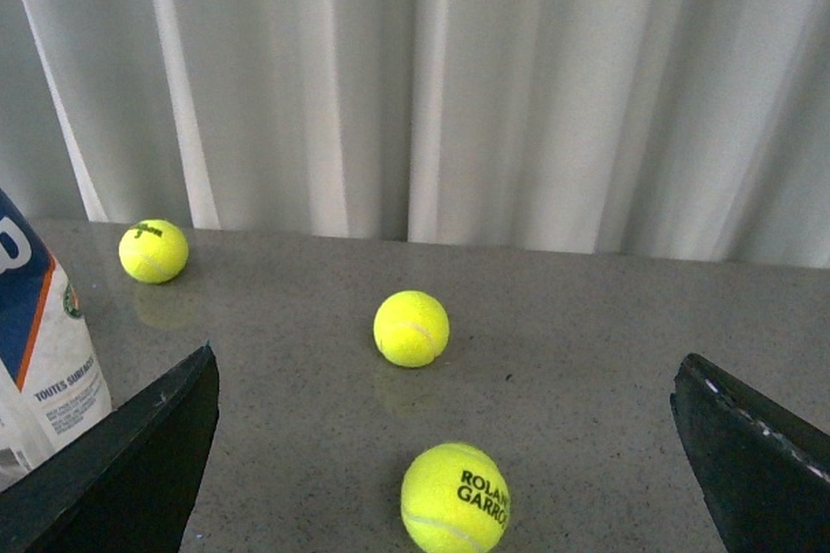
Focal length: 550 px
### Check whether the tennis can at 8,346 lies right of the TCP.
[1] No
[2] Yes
[1]

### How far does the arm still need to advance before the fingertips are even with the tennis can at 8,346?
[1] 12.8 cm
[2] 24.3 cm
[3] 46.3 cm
[1]

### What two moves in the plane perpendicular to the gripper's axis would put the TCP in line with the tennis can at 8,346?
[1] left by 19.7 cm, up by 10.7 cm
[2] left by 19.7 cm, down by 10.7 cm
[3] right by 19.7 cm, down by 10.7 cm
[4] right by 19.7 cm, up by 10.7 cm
[2]

